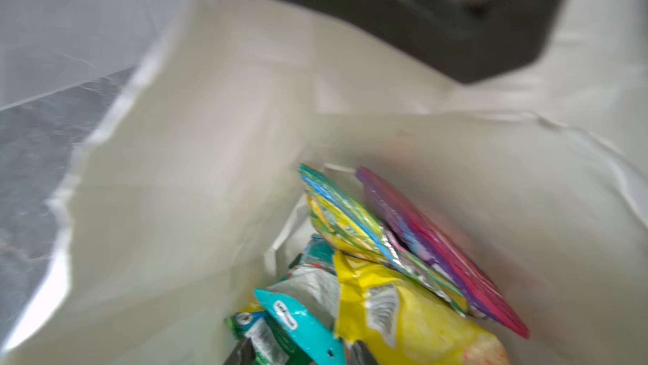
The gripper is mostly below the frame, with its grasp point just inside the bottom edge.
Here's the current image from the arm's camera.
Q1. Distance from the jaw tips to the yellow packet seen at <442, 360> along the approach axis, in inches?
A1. The yellow packet seen at <442, 360>: 0.4 inches.

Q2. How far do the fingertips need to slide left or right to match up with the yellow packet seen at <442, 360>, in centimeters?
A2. 6.6 centimeters right, more or less.

